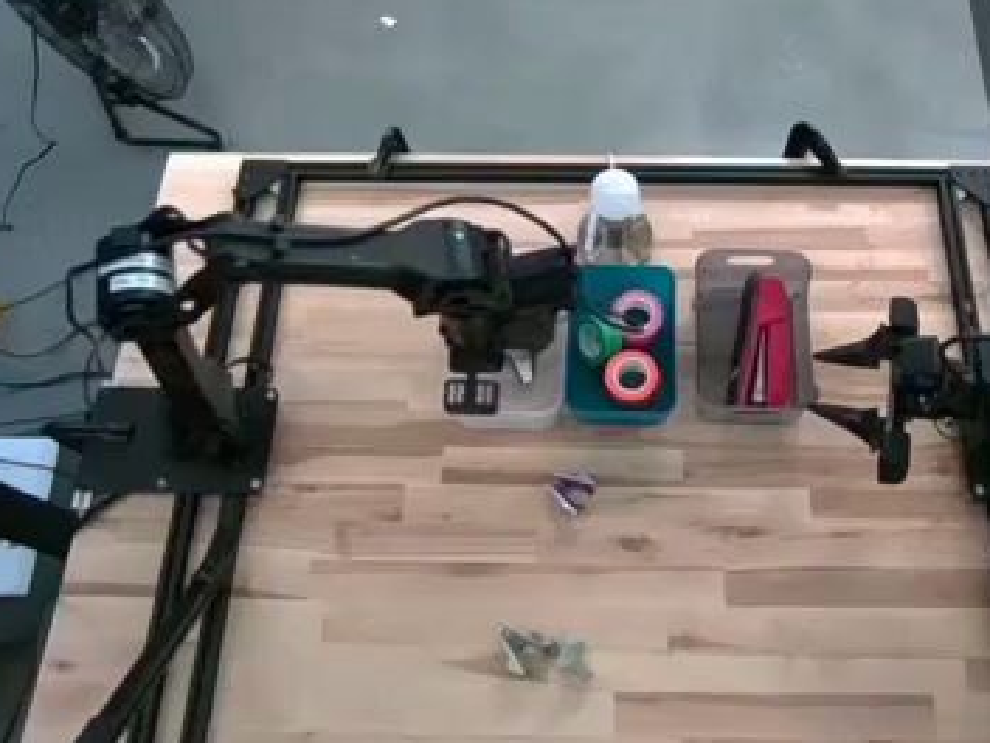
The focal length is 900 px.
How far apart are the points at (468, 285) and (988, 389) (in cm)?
48.4
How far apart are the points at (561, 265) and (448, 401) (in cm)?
19.7
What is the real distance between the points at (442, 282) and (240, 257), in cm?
16.4
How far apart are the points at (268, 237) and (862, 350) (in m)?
0.586
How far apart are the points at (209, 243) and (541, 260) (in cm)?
28.9
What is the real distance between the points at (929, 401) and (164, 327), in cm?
66.3
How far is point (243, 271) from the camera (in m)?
0.686
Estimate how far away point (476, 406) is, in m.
0.916
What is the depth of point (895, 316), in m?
0.920
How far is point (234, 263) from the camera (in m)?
0.677
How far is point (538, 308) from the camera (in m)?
0.857
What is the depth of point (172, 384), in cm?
83.7
